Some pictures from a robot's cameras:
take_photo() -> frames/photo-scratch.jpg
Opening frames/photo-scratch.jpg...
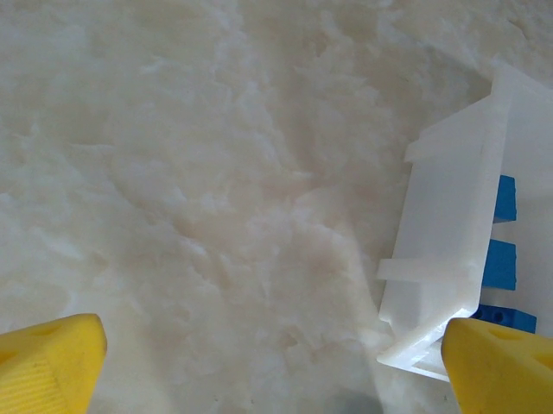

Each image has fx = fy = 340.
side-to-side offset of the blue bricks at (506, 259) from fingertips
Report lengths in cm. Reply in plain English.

The side offset from the fingertips to the blue bricks at (506, 259) works out to 15.7 cm right.

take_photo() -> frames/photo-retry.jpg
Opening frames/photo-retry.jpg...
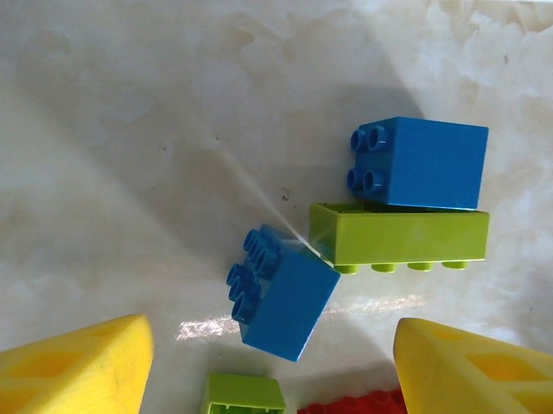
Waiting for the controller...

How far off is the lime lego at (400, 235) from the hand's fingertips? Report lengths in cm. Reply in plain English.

From the end effector fingertips to the lime lego at (400, 235) it is 6.2 cm.

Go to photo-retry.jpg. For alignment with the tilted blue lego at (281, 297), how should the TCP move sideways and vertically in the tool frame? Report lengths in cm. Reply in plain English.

To center the tilted blue lego at (281, 297) on the tool axis, the gripper moves 0.2 cm right and 0.2 cm up.

